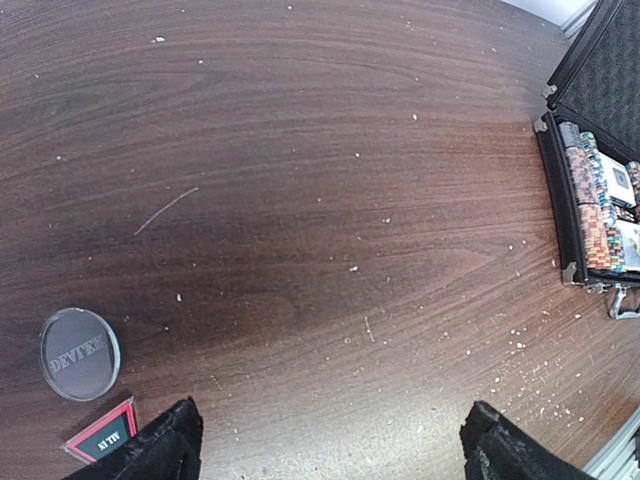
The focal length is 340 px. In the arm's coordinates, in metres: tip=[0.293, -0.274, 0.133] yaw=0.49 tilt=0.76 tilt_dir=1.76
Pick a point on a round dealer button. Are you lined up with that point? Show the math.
Round dealer button: pixel (78, 345)
Spot straight below the gripper: (280, 384)
Error right in the image ≈ -0.138 m
Error up in the image ≈ 0.013 m
Image right, in the arm's axes = (cos(yaw), sin(yaw)) = (cos(0.49), sin(0.49)) = (0.882, 0.471)
Image up, in the arm's axes = (-sin(yaw), cos(yaw)) = (-0.471, 0.882)
Move = error right * image right + error up * image up = -0.138 * (0.882, 0.471) + 0.013 * (-0.471, 0.882) = (-0.128, -0.054) m
New position = tip + move = (0.293, -0.274) + (-0.128, -0.054) = (0.165, -0.328) m
Length of the move = sqrt((-0.128)^2 + (-0.054)^2) = 0.139 m
Lined up (within 0.02 m)? 0.139 >= 0.02, so no
